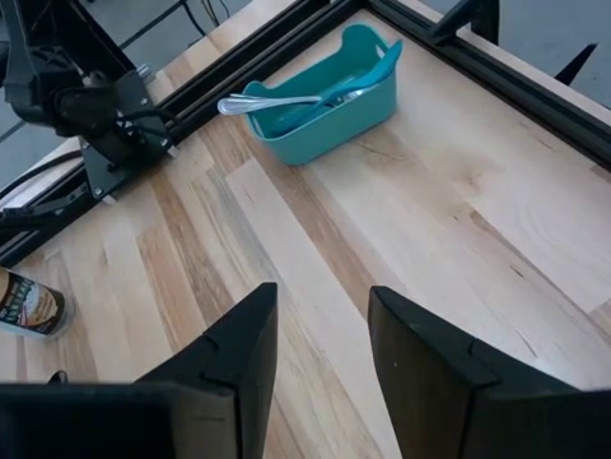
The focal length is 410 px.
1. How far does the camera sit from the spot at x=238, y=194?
around 46.6 centimetres
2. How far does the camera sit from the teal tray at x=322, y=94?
around 47.7 centimetres
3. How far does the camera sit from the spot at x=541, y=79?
around 38.7 centimetres
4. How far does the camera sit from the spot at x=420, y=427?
around 7.5 centimetres
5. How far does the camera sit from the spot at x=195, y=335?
around 39.9 centimetres
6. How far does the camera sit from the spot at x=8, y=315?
around 40.1 centimetres
